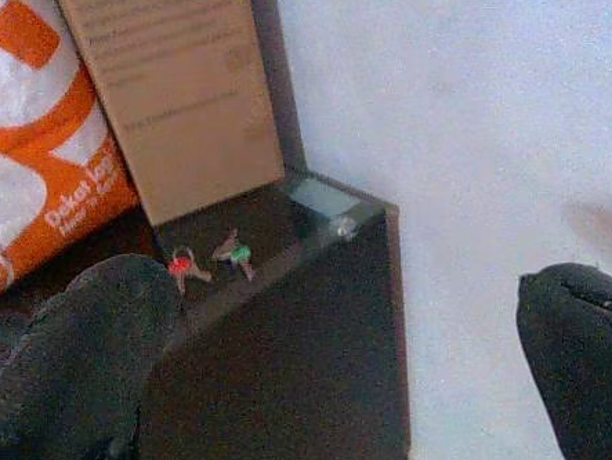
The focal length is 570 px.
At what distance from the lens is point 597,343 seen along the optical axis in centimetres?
7.9

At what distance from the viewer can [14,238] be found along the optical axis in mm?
572

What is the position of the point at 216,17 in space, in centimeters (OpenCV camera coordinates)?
(-9.1, -21.4, 57.1)

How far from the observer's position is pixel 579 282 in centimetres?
8.7

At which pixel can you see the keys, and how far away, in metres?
(239,254), 0.583 metres

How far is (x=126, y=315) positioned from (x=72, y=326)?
0.41 inches

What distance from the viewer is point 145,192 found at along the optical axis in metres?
0.636

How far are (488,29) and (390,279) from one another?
0.321 m

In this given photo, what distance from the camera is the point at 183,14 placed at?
557 millimetres

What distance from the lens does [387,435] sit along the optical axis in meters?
0.831

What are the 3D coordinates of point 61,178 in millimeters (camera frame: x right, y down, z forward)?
(-256, -53, 587)

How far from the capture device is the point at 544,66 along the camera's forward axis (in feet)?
1.380

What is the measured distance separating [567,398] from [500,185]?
45.1 centimetres

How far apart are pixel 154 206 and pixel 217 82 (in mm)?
159

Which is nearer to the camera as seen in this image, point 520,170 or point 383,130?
point 520,170

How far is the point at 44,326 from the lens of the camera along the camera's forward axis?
0.073 m

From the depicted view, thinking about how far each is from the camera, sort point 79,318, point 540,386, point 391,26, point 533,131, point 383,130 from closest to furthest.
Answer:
point 79,318 < point 540,386 < point 533,131 < point 391,26 < point 383,130
